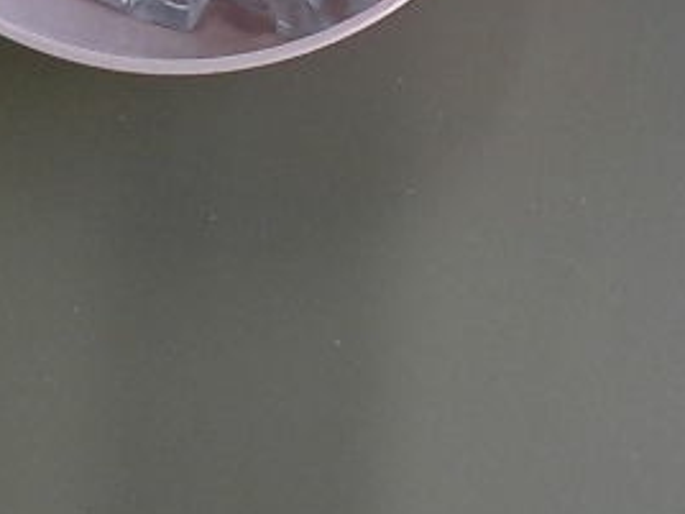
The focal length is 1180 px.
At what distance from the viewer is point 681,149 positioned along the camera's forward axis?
14.80 inches

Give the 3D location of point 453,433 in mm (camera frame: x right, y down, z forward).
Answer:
(37, 58, 392)

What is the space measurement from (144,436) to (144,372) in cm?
2.1

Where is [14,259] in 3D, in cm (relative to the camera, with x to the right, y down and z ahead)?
(-10.7, 0.0, 40.9)

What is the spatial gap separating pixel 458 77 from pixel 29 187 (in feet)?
0.479

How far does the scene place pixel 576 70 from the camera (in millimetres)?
379

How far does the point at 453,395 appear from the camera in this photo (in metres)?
0.392

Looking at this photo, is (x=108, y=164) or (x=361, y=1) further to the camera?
(x=108, y=164)

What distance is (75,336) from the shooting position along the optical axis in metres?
0.408

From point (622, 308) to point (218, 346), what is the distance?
0.134 meters

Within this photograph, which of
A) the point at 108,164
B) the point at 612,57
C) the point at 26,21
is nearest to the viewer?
the point at 26,21

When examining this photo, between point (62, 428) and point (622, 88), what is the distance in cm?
21.6

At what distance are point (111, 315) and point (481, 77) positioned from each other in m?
0.145

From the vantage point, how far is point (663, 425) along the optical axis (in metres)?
0.382

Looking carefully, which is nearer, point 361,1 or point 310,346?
point 361,1

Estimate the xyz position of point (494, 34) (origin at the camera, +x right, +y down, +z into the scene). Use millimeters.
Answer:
(49, -73, 382)

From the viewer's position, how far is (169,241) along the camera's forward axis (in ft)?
1.316

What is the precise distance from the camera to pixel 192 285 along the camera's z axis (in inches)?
15.79

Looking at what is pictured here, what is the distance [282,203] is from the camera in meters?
0.395

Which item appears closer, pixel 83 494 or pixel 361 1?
pixel 361 1

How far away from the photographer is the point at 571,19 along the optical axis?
0.378 metres

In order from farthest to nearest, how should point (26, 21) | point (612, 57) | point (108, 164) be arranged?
point (108, 164) > point (612, 57) > point (26, 21)

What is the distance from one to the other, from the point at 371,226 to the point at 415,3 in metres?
0.074
